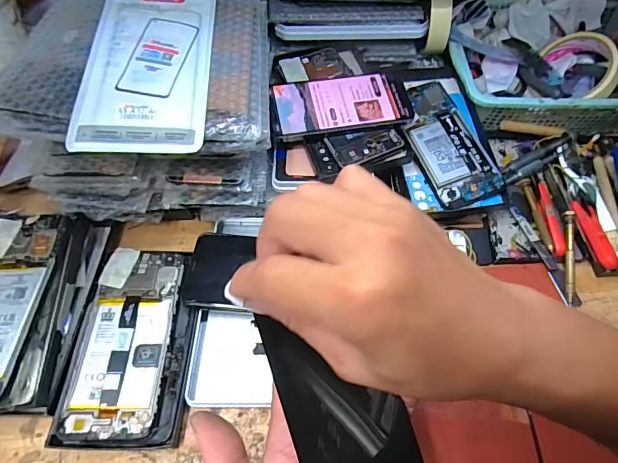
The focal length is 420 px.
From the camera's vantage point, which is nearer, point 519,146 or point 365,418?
point 365,418

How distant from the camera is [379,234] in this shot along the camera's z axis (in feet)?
0.569

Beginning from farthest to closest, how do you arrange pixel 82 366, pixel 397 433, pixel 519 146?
pixel 519 146
pixel 82 366
pixel 397 433

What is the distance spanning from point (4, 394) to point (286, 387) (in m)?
0.230

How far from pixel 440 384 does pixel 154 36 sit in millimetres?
354

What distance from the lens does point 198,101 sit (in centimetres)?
34.5

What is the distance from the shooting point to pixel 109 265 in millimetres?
416

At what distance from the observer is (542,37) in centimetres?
50.2

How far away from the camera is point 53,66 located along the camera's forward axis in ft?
1.165

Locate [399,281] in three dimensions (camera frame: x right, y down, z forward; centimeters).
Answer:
(3.6, 2.0, 16.4)

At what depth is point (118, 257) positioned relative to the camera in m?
0.419

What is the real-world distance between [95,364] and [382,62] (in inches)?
16.83

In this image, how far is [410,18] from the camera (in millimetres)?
456

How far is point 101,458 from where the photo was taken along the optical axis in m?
0.350

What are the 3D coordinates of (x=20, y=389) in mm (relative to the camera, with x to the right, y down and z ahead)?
(-216, 119, 341)

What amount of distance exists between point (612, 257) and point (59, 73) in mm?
514

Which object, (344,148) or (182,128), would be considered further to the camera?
(344,148)

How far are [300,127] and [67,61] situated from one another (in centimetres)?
19.5

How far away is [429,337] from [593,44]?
464mm

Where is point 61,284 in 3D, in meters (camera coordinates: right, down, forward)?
(-0.214, 0.047, 0.391)

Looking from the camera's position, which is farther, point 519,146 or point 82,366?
point 519,146

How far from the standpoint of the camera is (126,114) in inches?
13.04

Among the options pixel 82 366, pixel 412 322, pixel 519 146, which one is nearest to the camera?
pixel 412 322
